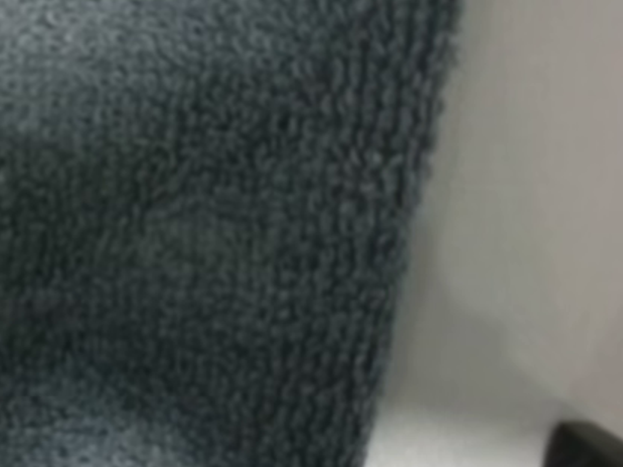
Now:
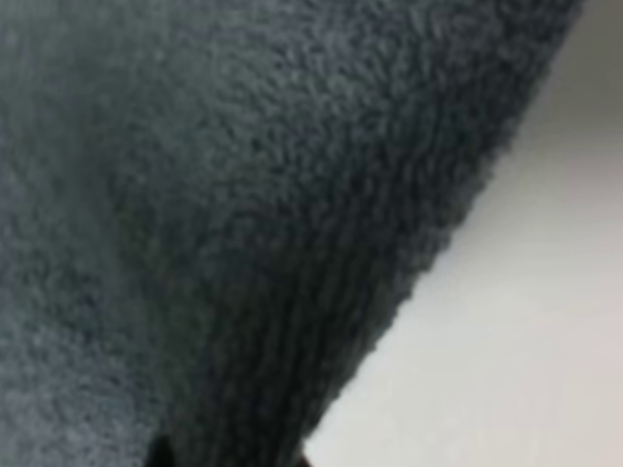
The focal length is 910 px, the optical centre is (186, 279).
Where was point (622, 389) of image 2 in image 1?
out of view
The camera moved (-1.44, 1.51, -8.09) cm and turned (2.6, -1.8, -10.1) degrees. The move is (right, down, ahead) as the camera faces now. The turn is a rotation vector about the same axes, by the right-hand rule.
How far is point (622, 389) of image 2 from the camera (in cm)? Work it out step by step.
Match in image 1: out of view, so can't triangulate
Depth by eye: about 17.7 cm
